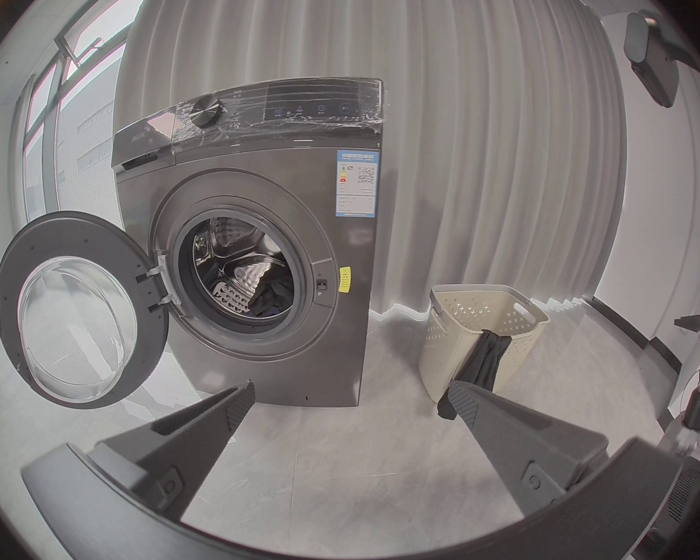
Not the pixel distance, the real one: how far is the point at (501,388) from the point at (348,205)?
A string stretched from the point at (501,388) to the point at (348,205) would measure 85.1 cm.
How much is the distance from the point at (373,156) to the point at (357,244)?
Measured point to point, the point at (373,156) and the point at (357,244) are 15.2 cm apart.
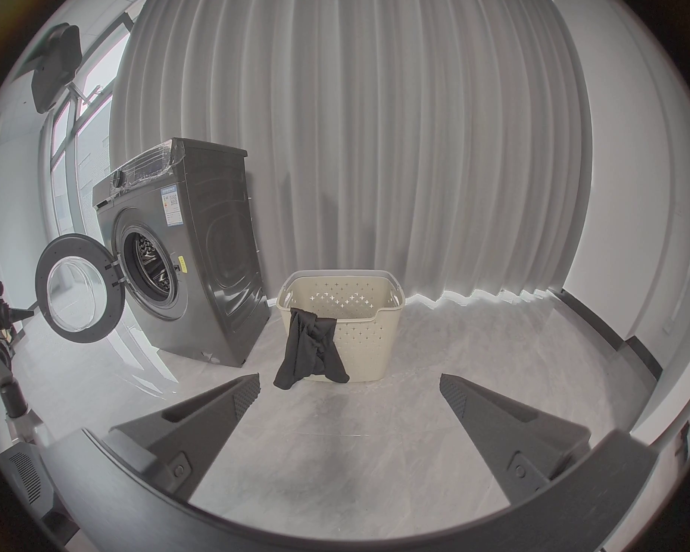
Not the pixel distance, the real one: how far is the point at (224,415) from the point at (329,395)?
A string stretched from the point at (224,415) to the point at (329,395) would measure 67.2 cm.
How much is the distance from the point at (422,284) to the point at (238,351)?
Measured point to point, the point at (422,284) and the point at (238,351) are 103.3 cm apart.
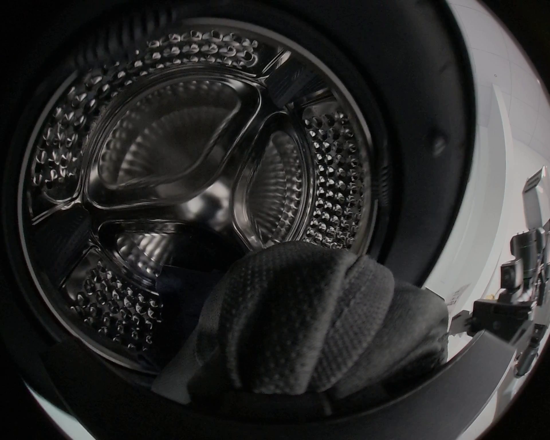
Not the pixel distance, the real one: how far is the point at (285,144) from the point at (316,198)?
A string stretched from the point at (285,144) to the point at (316,198) would measure 15.7 cm.
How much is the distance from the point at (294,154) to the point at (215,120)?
Measured point to point, the point at (294,154) and the point at (215,120) are 19.3 cm apart.
